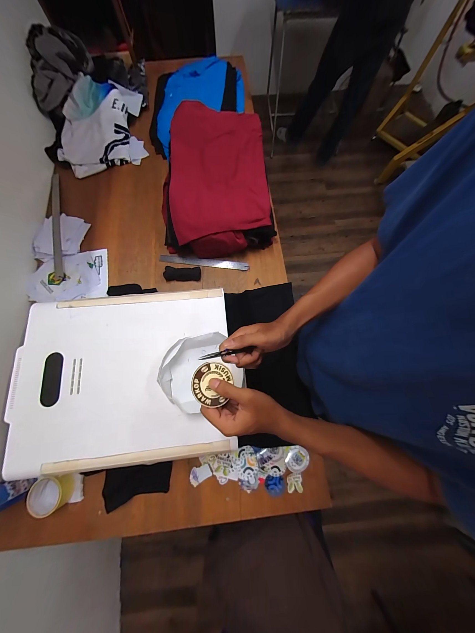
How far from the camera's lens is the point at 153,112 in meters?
1.002

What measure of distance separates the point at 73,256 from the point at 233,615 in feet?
4.319

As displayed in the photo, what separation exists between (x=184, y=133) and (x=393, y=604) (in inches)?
88.27

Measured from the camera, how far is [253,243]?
0.750 meters

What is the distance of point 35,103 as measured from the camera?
34.18 inches

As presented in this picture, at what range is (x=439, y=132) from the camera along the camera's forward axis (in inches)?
63.71

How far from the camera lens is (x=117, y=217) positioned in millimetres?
845

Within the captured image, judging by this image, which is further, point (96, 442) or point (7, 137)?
point (7, 137)

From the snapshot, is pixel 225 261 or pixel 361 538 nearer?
pixel 225 261

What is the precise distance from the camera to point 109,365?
0.535 meters

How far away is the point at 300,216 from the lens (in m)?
1.830

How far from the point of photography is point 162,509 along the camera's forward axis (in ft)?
1.900

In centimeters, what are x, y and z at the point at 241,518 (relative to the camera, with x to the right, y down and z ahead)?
(1.1, 53.6, 57.7)

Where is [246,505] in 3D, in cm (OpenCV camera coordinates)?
(2.4, 51.2, 58.9)

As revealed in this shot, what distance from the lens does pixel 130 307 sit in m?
0.567

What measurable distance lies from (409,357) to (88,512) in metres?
0.847

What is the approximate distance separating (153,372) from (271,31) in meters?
2.749

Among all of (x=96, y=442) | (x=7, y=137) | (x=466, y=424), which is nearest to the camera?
(x=466, y=424)

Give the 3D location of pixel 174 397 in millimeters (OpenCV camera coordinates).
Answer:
(-147, 188, 503)

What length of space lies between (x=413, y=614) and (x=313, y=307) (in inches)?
67.08

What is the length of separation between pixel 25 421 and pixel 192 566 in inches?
54.10

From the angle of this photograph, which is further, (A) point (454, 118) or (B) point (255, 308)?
(A) point (454, 118)

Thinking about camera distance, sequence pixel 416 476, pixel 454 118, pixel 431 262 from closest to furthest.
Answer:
pixel 431 262 → pixel 416 476 → pixel 454 118
